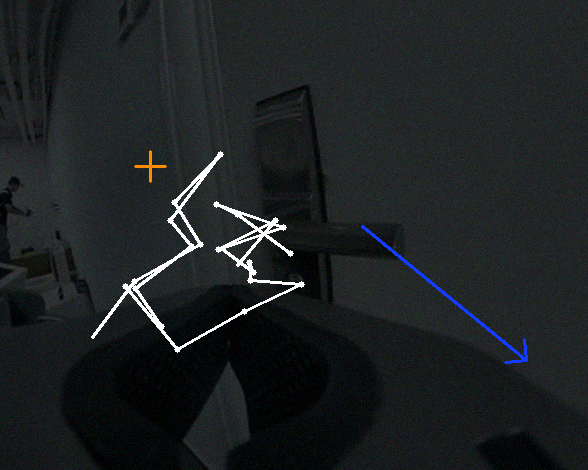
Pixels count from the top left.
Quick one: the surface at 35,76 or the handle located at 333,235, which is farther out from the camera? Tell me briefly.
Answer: It would be the surface at 35,76.
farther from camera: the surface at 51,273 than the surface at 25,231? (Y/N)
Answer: N.
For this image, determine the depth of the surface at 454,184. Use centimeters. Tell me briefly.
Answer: Close to 18.2 cm.
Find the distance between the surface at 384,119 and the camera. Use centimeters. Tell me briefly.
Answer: About 19.5 cm from the camera.
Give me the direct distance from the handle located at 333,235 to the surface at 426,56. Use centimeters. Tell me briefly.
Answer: 14.4 cm
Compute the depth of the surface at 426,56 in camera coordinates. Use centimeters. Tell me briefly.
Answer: I'd estimate 15.8 cm.
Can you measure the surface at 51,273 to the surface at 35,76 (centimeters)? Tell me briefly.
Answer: Estimated: 210.3 cm.
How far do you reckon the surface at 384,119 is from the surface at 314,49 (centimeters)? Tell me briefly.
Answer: Best guess: 9.2 cm.
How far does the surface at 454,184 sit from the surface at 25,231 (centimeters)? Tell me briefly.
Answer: My estimate is 535.0 cm.
